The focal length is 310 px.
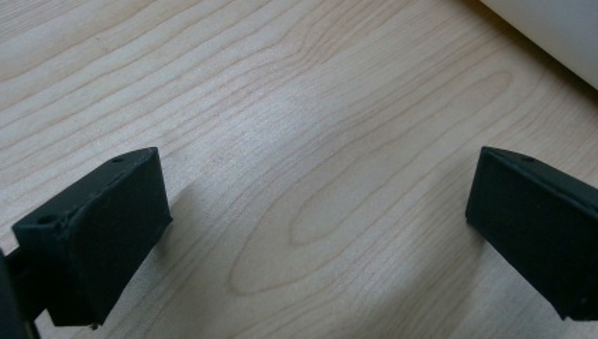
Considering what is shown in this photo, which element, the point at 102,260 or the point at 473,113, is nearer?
the point at 102,260

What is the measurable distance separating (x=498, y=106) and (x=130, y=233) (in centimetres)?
12.9

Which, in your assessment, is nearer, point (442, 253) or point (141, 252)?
point (141, 252)

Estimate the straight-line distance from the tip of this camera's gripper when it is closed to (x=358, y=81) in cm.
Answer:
4.2

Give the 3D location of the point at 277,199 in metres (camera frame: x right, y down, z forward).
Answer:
(-0.007, 0.010, 0.100)

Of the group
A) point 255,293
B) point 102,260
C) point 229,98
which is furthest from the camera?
point 229,98

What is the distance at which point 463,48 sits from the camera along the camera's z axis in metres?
0.124

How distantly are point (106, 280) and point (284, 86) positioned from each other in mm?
82

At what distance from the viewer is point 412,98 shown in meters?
0.115

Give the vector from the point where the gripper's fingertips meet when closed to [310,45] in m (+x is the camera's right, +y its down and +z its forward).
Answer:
(-0.005, -0.056, 0.009)

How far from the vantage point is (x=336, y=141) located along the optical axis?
108 millimetres

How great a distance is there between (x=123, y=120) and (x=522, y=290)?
14.2 cm

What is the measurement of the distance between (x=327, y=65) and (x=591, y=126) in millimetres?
101

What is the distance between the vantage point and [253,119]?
11.0 cm

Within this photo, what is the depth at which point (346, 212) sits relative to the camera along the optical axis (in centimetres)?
10.0

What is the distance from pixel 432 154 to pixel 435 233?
0.091 feet

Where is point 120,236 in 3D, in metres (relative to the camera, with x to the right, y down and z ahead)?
(-0.039, 0.015, 0.067)

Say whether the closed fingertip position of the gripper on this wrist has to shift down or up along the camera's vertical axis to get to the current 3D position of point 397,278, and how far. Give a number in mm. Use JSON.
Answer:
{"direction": "down", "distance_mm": 27}

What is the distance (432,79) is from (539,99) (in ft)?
0.136

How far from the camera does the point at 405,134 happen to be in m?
0.110

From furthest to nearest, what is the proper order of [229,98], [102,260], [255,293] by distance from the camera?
[229,98] > [255,293] > [102,260]

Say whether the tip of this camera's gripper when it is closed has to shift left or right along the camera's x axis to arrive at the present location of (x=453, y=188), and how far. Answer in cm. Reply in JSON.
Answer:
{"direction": "right", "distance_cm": 4.2}

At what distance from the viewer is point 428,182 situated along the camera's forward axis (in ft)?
0.340

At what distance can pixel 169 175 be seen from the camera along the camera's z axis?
0.102 metres

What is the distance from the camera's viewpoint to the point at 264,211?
0.099 metres

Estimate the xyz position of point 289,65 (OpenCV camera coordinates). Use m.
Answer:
(-0.003, -0.040, 0.118)

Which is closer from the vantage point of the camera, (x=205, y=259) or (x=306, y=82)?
(x=205, y=259)
